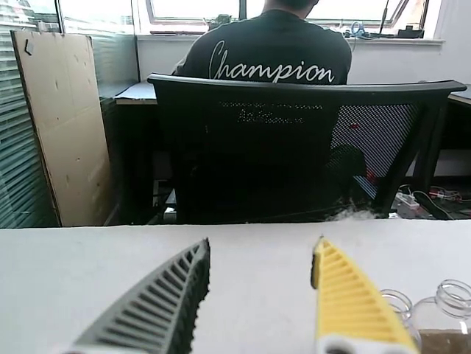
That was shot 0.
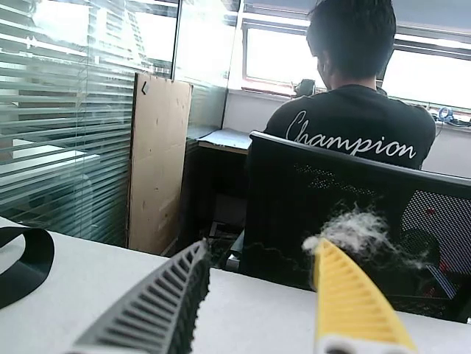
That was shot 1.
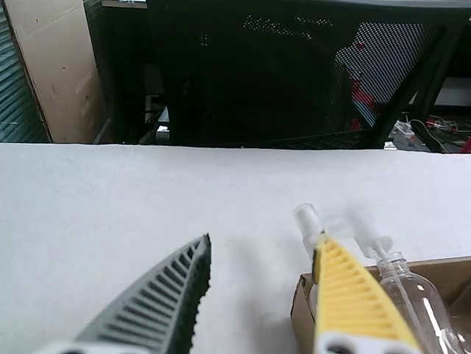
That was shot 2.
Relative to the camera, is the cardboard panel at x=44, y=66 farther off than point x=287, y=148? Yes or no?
Yes.
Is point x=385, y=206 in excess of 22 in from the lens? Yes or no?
No.
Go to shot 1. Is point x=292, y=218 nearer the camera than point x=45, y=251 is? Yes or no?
No.
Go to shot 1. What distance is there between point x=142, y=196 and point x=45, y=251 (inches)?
24.3 in.
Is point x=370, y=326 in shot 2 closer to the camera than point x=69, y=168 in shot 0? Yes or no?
Yes.
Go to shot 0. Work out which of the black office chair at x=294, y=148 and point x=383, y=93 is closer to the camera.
Point x=383, y=93.
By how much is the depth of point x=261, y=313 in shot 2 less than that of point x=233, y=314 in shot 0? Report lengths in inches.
2.1 in.
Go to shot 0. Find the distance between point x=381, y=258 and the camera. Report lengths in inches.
15.6 in.
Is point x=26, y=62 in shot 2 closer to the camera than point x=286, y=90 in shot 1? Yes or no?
Yes.
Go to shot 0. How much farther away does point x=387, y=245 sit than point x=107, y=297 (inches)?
3.3 in.
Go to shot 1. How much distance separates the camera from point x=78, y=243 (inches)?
19.2 in.
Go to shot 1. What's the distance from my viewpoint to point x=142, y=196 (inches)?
41.7 in.
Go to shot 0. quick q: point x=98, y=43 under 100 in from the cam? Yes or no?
Yes.
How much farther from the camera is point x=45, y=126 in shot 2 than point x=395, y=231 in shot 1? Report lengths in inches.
16.5 in.
